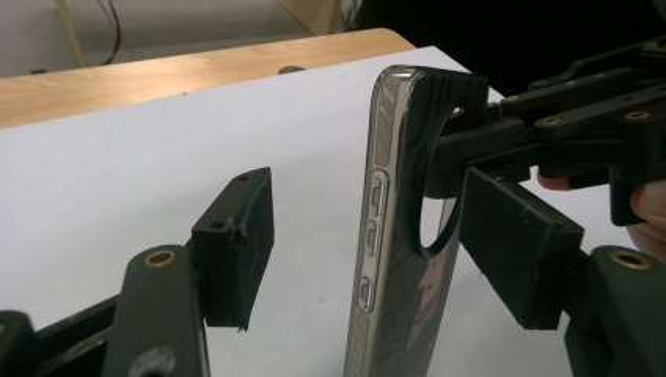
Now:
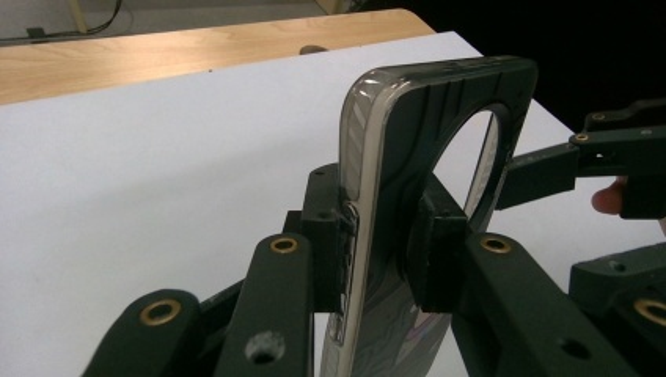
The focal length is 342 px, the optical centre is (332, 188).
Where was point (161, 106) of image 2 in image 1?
[133, 129]
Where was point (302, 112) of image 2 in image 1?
[277, 129]
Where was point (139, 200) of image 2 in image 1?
[103, 222]
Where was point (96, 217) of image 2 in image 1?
[57, 241]
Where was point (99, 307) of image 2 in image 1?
hidden
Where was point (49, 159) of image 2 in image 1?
[13, 185]
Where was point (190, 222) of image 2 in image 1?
[156, 242]
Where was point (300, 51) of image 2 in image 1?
[279, 71]
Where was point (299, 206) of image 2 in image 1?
hidden
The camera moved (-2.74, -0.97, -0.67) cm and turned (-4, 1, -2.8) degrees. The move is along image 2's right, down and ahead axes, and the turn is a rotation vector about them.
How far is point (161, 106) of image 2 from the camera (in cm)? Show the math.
Match in image 1: (133, 129)
Lens distortion: small
Corrected for the turn = (133, 129) rotated by (4, -1, 2.8) degrees = (126, 93)
Parallax in x = 126 - 161 = -35 px
Pixels from centre = 126 - 332 = -206 px
Depth = (focal length * move right - pixels from centre * move ahead) / parallax = (342 * (-2.74) - (-206) * (-0.67)) / (-35) = (-937.08 - 138.02) / (-35) = -1075.1 / (-35) = 30.7 cm
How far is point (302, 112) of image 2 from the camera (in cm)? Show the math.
Match in image 1: (277, 129)
Lens distortion: small
Corrected for the turn = (277, 129) rotated by (4, -1, 2.8) degrees = (274, 101)
Parallax in x = 274 - 302 = -28 px
Pixels from centre = 274 - 332 = -58 px
Depth = (focal length * move right - pixels from centre * move ahead) / parallax = (342 * (-2.74) - (-58) * (-0.67)) / (-28) = (-937.08 - 38.86) / (-28) = -975.94 / (-28) = 34.9 cm
